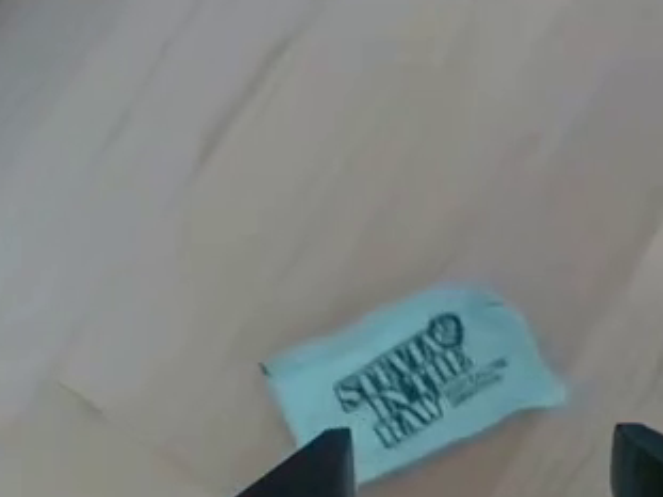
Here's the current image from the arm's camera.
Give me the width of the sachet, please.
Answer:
3.2 cm
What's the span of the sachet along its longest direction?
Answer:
That's around 5.5 cm.
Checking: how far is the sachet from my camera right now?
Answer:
14.4 cm.
